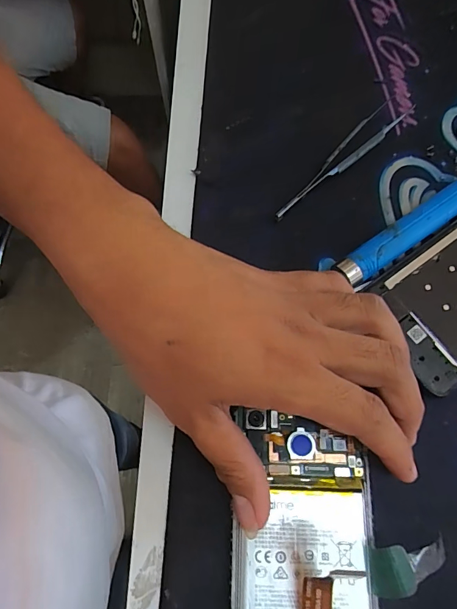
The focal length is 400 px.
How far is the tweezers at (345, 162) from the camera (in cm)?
27.2
